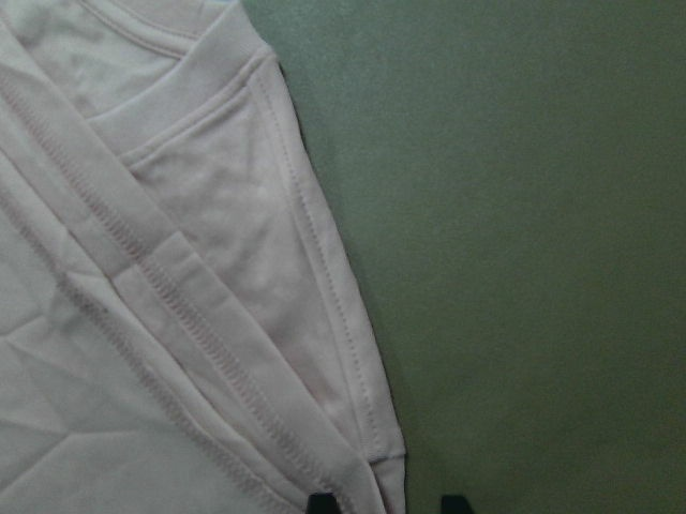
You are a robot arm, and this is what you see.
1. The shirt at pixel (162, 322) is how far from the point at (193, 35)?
3.7 in
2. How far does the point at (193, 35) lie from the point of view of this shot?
6.5 in
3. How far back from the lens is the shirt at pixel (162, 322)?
6.2 in
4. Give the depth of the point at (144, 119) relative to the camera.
6.5 in
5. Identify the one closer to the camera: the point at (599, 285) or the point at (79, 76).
the point at (599, 285)
